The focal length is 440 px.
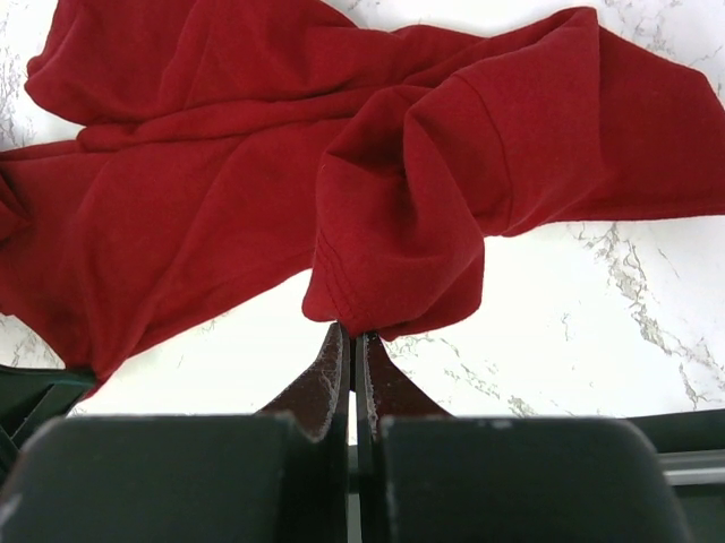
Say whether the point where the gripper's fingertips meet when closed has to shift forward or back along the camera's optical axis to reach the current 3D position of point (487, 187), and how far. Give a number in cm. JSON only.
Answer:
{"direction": "forward", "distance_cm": 6.2}

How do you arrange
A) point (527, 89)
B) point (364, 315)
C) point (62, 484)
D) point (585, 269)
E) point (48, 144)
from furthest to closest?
point (48, 144) → point (585, 269) → point (527, 89) → point (364, 315) → point (62, 484)

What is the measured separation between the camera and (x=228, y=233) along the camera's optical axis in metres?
0.28

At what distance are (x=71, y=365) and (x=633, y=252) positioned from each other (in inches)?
15.48

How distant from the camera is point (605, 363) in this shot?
277 mm

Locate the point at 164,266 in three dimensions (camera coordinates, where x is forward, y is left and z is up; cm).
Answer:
(29.4, 13.1, 0.4)

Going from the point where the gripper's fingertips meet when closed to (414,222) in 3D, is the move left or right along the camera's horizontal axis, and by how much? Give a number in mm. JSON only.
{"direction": "right", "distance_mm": 21}

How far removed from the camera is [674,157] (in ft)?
0.75

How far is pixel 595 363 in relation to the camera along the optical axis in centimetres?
27.8

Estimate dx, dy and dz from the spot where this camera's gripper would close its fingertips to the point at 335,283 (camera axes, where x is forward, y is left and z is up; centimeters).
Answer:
(0.4, 0.7, 1.7)

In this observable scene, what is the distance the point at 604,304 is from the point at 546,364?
52mm

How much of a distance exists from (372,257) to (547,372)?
0.19m

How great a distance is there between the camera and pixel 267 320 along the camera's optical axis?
1.020 feet

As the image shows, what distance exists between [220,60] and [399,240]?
17.8cm

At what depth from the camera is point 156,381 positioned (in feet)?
1.10

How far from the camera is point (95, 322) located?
12.12 inches

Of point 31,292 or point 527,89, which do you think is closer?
point 527,89

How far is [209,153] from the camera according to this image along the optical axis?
271 millimetres

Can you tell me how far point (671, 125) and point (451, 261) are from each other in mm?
162

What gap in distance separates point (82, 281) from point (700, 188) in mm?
381

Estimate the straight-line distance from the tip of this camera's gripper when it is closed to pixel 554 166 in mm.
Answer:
137

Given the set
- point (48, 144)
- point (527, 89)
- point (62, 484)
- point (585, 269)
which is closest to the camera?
point (62, 484)

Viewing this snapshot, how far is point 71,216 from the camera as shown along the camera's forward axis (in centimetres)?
29.6

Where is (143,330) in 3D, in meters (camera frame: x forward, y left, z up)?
(0.311, 0.153, -0.041)

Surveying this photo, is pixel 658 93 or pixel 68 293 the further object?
pixel 68 293

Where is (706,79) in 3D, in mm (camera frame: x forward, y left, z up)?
(220, -173, 97)

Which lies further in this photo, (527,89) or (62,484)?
(527,89)
